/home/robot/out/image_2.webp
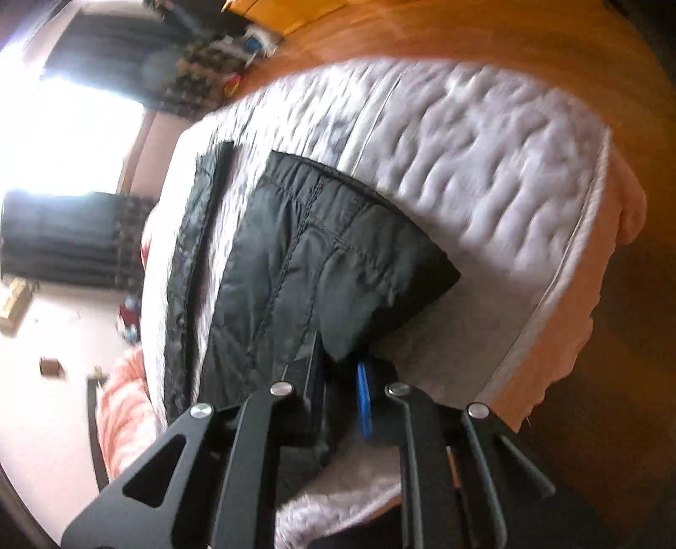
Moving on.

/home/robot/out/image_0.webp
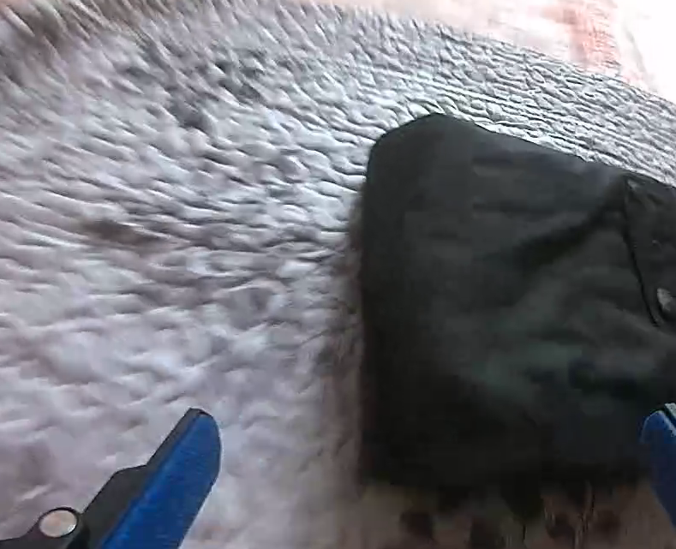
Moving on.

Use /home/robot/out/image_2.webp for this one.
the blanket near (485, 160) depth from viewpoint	12 centimeters
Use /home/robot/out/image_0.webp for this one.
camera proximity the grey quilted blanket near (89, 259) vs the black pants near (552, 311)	the black pants
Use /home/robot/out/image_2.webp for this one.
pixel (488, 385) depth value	12 centimeters
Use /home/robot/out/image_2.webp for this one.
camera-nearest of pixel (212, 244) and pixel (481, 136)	pixel (481, 136)
